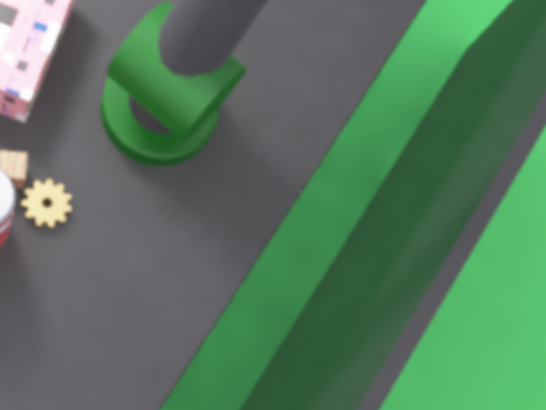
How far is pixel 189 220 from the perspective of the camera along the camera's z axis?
1490 millimetres

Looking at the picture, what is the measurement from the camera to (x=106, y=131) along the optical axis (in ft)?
4.885

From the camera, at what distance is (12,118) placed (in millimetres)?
1473

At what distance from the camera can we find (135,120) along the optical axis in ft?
4.842

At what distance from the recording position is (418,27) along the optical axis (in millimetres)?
2540

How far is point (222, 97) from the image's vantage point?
1.418 metres

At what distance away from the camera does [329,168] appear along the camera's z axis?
239.0 cm
